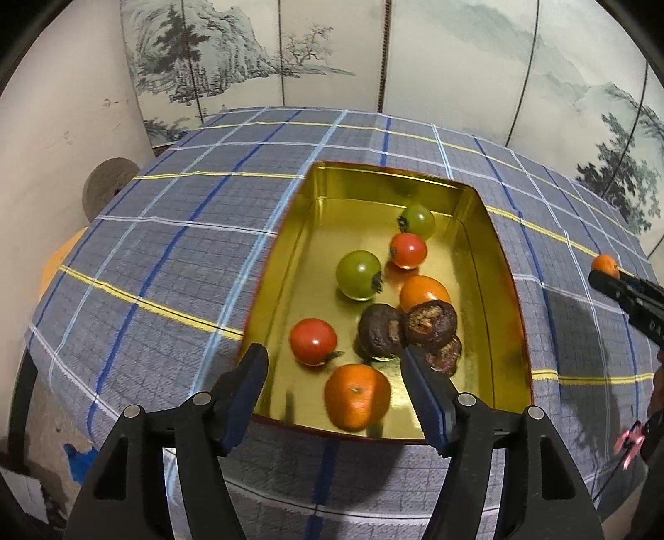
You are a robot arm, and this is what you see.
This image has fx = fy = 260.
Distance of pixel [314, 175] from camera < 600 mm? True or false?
true
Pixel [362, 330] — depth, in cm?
16.0 cm
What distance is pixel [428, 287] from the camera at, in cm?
17.3 cm
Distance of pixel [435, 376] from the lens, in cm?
8.8 cm
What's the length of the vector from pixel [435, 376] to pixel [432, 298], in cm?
9.0 cm
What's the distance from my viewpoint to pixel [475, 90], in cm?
57.9 cm
